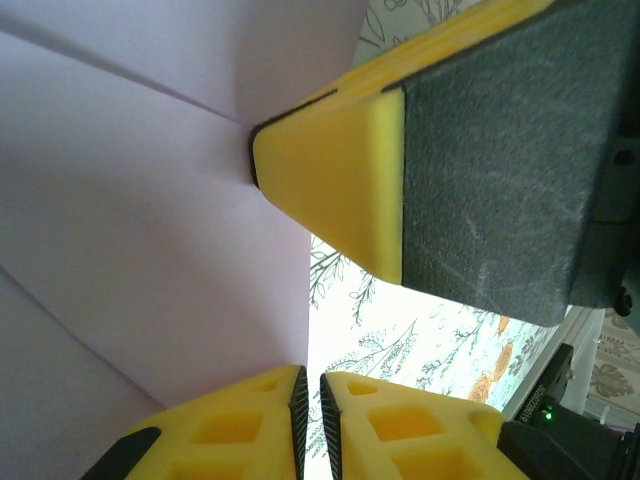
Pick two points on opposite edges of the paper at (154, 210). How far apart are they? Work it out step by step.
Actual span ≈ 6.4 cm
Endpoints: (154, 91), (154, 397)
Apparent span = 397 - 91 = 306 px
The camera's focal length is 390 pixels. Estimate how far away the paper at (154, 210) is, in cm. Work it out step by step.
Distance = focal length · actual span / apparent span = 390 · 6.4 / 306 = 8.2 cm
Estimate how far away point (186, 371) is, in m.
0.090
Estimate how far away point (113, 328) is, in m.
0.076
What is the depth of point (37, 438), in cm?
7.1
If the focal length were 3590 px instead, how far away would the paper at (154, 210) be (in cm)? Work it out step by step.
Distance = focal length · actual span / apparent span = 3590 · 6.4 / 306 = 75.1 cm
